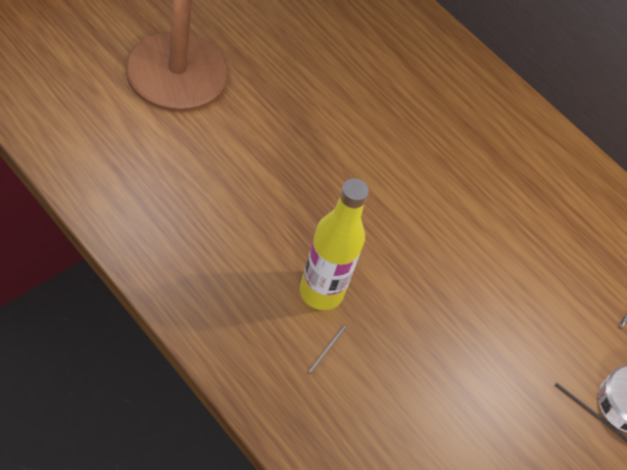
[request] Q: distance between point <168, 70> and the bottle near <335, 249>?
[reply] 0.45 meters.
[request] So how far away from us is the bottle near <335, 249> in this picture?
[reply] 1.21 meters.
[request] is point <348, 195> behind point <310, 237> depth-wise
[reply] No.
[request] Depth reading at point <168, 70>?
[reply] 1.49 meters.
